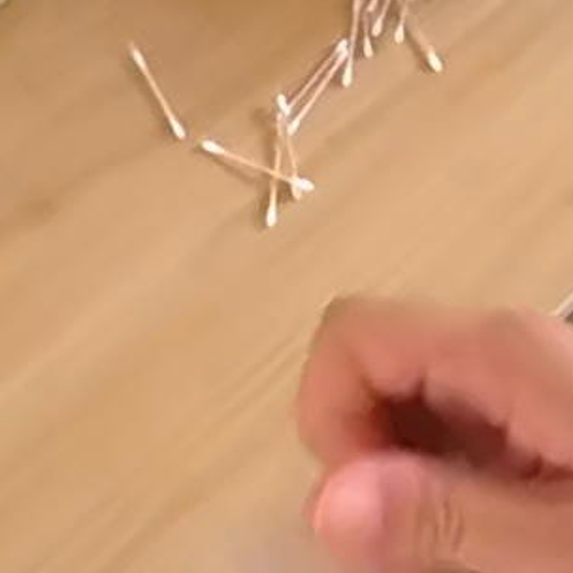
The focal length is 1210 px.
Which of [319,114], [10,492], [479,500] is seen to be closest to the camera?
[479,500]

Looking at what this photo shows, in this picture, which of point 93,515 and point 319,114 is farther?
point 319,114

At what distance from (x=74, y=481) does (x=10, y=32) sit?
0.293m

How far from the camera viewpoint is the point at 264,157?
27.01 inches

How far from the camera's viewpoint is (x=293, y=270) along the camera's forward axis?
2.171 ft

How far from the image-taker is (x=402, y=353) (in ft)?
0.927

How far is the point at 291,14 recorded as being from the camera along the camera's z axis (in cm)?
74.5

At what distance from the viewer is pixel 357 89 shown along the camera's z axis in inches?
28.06

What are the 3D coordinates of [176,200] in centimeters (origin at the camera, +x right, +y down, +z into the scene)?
(-6.2, -4.8, 67.6)

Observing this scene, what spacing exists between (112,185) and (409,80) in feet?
0.619

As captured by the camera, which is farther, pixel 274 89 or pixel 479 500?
pixel 274 89

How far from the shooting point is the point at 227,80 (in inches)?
28.09

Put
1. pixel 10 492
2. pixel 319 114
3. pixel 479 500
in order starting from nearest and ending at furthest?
pixel 479 500
pixel 10 492
pixel 319 114

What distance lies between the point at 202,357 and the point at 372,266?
105mm

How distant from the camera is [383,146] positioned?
27.17 inches

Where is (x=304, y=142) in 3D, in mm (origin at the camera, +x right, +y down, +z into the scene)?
(10, -82, 686)

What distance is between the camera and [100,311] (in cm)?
64.7

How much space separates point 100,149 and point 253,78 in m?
0.100

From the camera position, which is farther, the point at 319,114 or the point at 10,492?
the point at 319,114

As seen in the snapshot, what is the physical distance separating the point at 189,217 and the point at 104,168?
0.061 meters

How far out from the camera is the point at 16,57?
28.88 inches

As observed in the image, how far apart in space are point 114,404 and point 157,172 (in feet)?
0.446

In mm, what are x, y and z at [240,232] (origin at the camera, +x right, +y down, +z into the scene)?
(-25, -30, 664)
